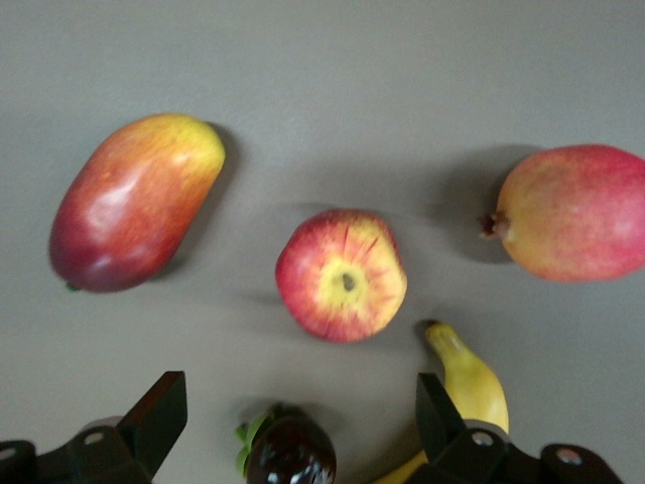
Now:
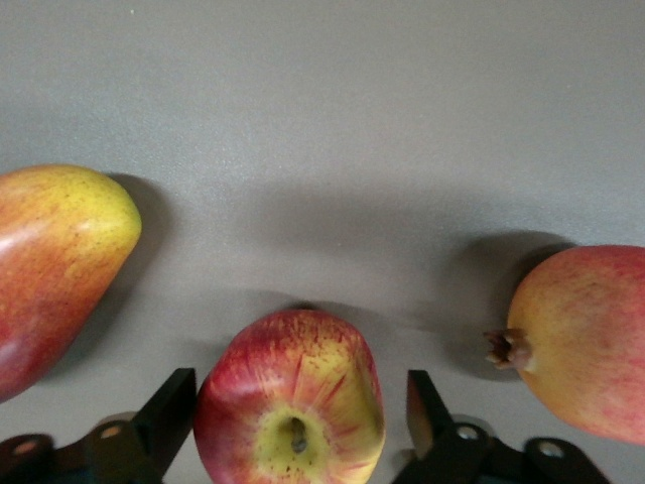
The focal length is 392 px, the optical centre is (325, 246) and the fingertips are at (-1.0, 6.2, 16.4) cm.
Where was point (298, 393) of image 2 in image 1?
[346, 250]
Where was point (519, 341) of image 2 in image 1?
[501, 218]
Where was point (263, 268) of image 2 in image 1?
[312, 186]
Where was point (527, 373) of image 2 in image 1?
[507, 242]
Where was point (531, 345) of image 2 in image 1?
[509, 219]
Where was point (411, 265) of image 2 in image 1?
[421, 178]
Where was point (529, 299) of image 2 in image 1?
[508, 187]
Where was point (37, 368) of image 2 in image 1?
[164, 256]
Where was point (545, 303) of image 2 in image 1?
[518, 187]
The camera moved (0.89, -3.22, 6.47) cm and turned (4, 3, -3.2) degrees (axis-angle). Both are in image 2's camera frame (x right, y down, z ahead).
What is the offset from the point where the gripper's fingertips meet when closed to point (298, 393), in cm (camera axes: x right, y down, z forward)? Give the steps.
In image 1: (346, 250)
Lens distortion: small
With the camera's turn undone = (346, 250) rotated by (-4, -3, 3.2) degrees = (324, 278)
Disparity in y = 278 - 393 = -115 px
Pixels from centre = 278 - 246 = 32 px
Depth = (focal length * move down - pixels from centre * move ahead) / disparity = (392 * (-3.22) - 32 * 6.47) / (-115) = (-1262.24 - 207.04) / (-115) = -1469.28 / (-115) = 12.8 cm
Right of the camera = (x - centre x) * depth / focal length = (298 - 325) * 12.8 / 392 = -0.9 cm
Down from the camera = (y - centre y) * depth / focal length = (393 - 246) * 12.8 / 392 = 4.8 cm
From the fingertips = (right, down, depth) - fingertips = (-0.9, 4.8, 12.8) - (-1.0, 6.2, 16.4) = (0.1, -1.4, -3.6) cm
If I closed now, would that point be between the fingertips? maybe
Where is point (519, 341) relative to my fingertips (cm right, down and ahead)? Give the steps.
In image 1: (501, 218)
Lens distortion: small
With the camera's turn undone = (501, 218) rotated by (-4, -3, 3.2) degrees = (477, 255)
Disparity in y = 255 - 341 = -86 px
Pixels from centre = 255 - 246 = 9 px
Depth = (focal length * move down - pixels from centre * move ahead) / disparity = (392 * (-3.22) - 9 * 6.47) / (-86) = (-1262.24 - 58.23) / (-86) = -1320.47 / (-86) = 15.4 cm
Right of the camera = (x - centre x) * depth / focal length = (519 - 325) * 15.4 / 392 = 7.6 cm
Down from the camera = (y - centre y) * depth / focal length = (341 - 246) * 15.4 / 392 = 3.7 cm
From the fingertips = (right, down, depth) - fingertips = (7.6, 3.7, 15.4) - (-1.0, 6.2, 16.4) = (8.6, -2.5, -1.0) cm
If I closed now, would that point be between the fingertips? no
